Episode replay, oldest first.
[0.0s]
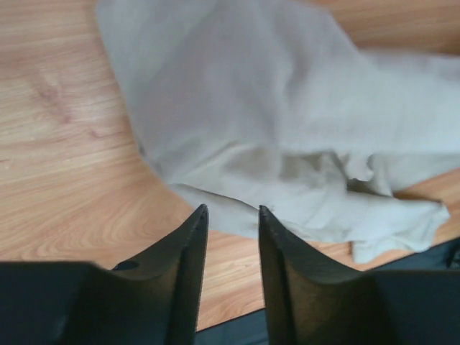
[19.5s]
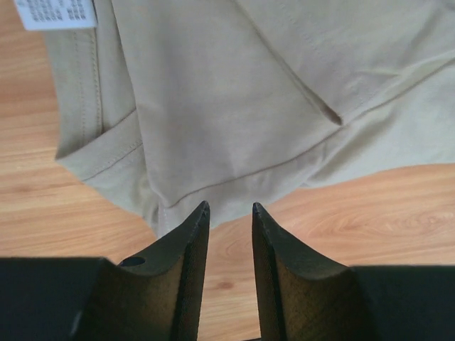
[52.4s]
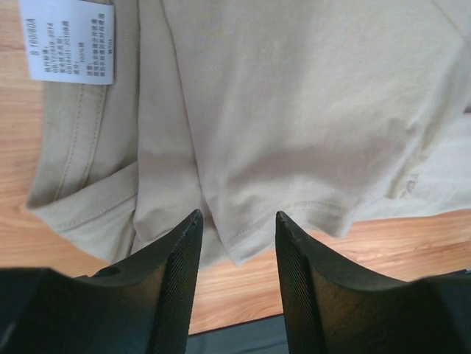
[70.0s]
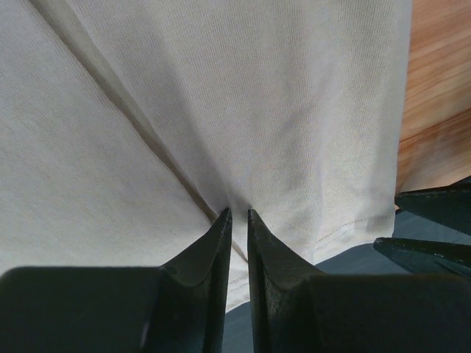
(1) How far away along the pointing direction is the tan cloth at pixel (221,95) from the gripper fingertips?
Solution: Around 12 millimeters to go.
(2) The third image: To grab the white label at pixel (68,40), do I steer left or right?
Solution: Left, as far as I can tell.
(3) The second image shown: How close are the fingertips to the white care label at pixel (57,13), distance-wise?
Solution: Approximately 123 millimeters.
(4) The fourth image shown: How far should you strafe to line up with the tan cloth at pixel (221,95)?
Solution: Estimate: 6 millimeters to the left.
